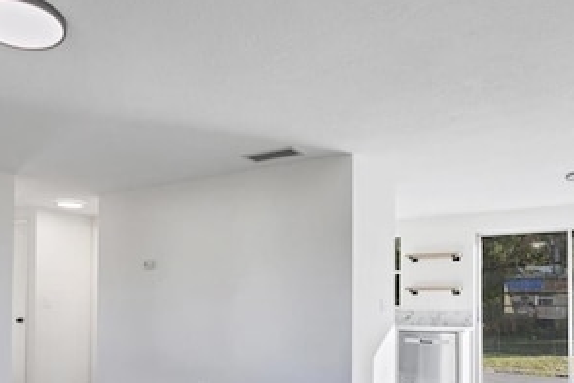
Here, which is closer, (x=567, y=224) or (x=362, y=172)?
(x=362, y=172)

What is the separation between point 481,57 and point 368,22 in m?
0.63

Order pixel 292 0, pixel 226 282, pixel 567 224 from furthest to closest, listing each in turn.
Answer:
pixel 567 224 → pixel 226 282 → pixel 292 0

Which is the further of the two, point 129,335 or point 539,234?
point 539,234

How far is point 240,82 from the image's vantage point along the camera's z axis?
8.57 feet

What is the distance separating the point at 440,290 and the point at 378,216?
9.32 ft

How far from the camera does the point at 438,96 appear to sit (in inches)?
114

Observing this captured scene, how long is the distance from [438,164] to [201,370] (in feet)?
8.70

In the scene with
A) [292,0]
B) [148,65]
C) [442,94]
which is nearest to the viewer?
[292,0]

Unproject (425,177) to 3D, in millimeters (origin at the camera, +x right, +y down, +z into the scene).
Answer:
(1175, -65, 4740)

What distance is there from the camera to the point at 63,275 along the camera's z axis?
595cm

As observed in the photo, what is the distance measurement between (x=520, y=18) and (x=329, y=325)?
7.83 feet

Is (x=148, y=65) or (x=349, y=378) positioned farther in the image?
(x=349, y=378)

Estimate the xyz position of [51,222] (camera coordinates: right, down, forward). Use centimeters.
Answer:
(-299, 40, 595)

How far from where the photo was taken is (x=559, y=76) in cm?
271

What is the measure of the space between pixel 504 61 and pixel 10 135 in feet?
9.49

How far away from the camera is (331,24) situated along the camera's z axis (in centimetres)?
213

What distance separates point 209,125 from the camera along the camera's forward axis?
127 inches

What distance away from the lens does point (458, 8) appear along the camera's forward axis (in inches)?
81.5

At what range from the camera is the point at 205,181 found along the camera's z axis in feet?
15.1

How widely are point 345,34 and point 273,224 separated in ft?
7.25

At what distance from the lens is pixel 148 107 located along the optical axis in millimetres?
2884

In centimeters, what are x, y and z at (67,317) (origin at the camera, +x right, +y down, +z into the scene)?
(-284, 162, 589)
